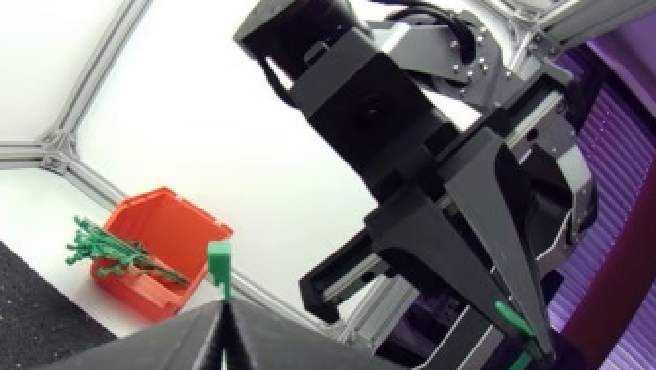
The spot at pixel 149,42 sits 80.8 cm from the camera.
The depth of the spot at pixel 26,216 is 55.1 cm.
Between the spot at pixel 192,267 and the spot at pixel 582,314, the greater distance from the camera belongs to the spot at pixel 582,314.
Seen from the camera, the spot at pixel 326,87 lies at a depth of 17.7 cm.
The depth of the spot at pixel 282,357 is 6.5 cm.
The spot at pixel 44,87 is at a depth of 68.4 cm.
